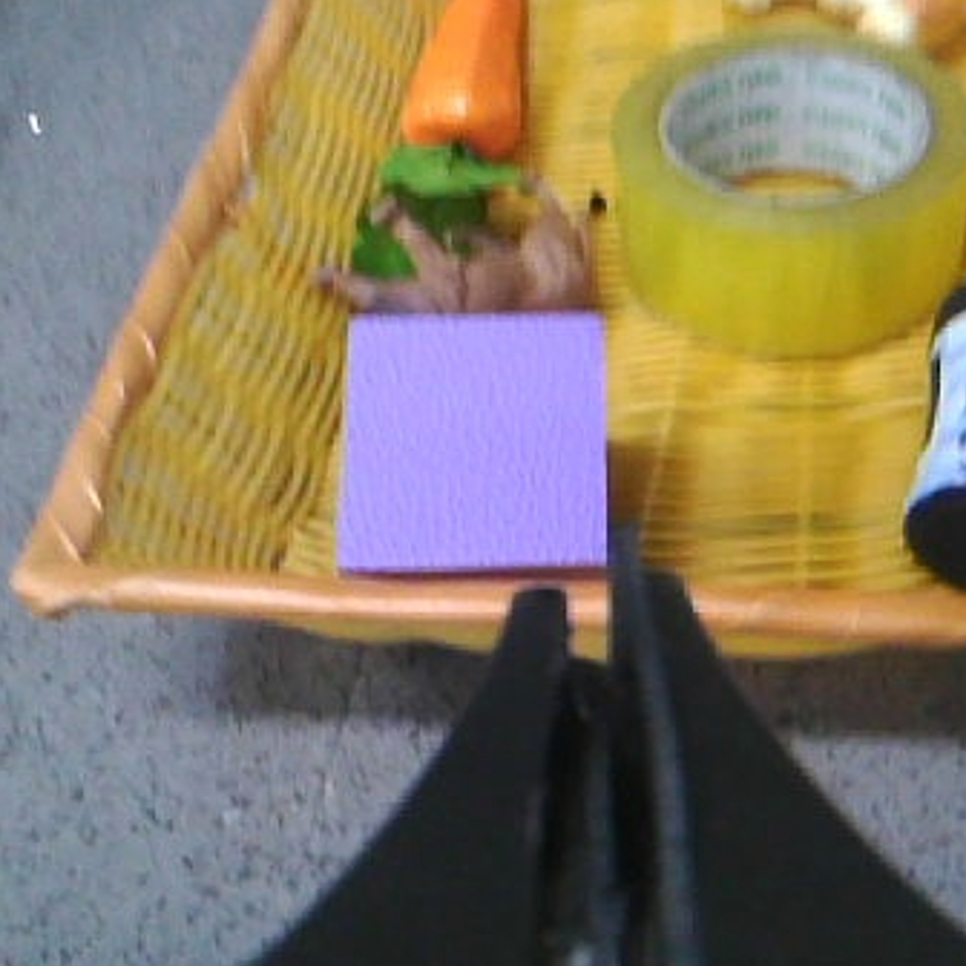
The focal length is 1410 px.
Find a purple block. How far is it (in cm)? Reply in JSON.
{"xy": [478, 415], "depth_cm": 32.2}
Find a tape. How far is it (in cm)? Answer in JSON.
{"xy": [829, 271], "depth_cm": 39.7}
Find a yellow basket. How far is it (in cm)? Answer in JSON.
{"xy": [760, 472], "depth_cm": 39.1}
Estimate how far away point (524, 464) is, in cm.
31.7
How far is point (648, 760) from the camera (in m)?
0.085
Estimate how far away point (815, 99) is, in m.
0.464
